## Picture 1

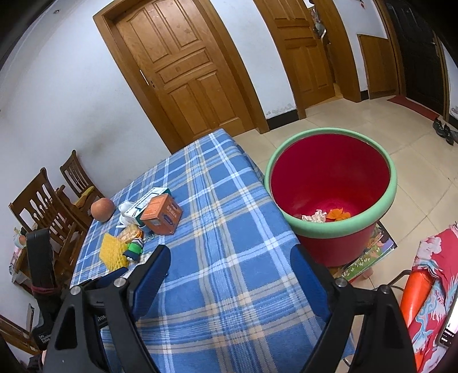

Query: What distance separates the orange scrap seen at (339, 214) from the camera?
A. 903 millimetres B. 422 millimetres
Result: B. 422 millimetres
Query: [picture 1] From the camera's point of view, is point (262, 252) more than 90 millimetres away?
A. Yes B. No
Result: A. Yes
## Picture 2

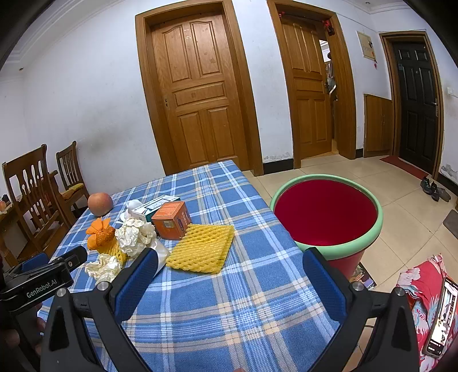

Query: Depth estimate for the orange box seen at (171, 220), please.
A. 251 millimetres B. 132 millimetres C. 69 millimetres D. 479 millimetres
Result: A. 251 millimetres
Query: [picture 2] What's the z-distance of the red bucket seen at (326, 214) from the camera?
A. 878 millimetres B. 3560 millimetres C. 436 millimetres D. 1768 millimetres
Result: C. 436 millimetres
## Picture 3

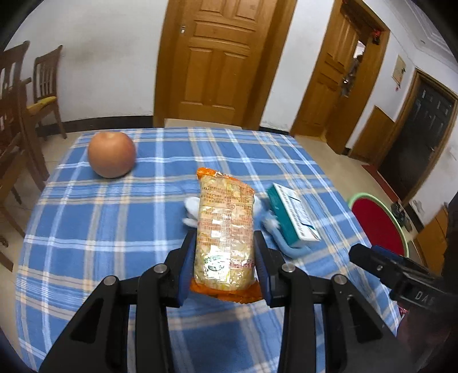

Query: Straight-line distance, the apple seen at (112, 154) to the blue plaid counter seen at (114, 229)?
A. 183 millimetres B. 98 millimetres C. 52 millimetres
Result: B. 98 millimetres
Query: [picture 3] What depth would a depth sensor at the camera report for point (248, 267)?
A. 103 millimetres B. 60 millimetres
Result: A. 103 millimetres
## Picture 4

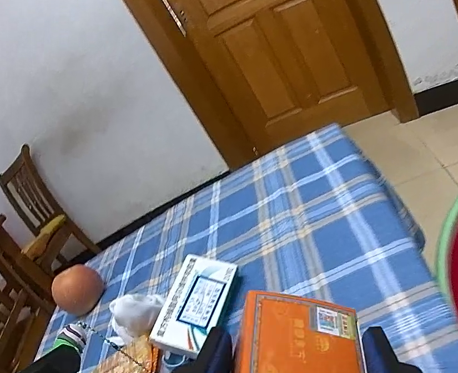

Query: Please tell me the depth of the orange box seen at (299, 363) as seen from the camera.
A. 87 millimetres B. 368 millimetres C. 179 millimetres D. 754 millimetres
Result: A. 87 millimetres
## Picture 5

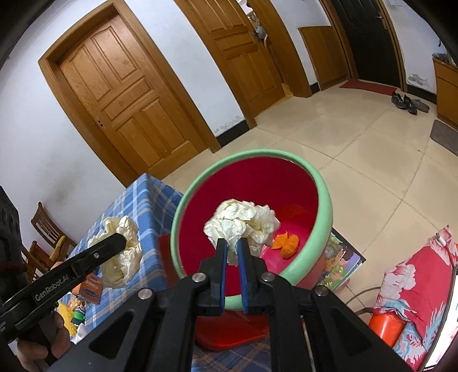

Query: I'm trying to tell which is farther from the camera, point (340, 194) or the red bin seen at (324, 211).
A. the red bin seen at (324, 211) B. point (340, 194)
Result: B. point (340, 194)
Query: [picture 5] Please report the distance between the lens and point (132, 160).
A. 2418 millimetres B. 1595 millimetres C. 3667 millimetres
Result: B. 1595 millimetres
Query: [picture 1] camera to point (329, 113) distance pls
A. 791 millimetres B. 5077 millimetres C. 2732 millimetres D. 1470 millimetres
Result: D. 1470 millimetres
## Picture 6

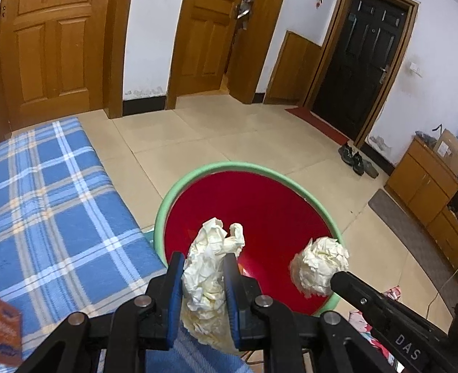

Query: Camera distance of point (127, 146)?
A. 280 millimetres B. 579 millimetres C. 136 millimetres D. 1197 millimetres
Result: D. 1197 millimetres
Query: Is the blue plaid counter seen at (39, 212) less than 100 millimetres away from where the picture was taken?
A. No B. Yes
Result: A. No
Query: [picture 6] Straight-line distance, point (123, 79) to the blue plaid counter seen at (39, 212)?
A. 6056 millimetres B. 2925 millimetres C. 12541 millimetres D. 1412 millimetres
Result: D. 1412 millimetres
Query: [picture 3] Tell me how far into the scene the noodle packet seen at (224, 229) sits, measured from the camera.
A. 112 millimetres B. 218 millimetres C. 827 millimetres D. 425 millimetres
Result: A. 112 millimetres
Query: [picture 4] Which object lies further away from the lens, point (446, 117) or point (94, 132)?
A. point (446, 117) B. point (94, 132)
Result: B. point (94, 132)
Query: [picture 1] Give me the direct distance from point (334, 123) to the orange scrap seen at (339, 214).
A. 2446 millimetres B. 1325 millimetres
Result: B. 1325 millimetres
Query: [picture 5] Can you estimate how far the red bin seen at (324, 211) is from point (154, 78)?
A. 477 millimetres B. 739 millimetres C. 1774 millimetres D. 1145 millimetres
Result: C. 1774 millimetres
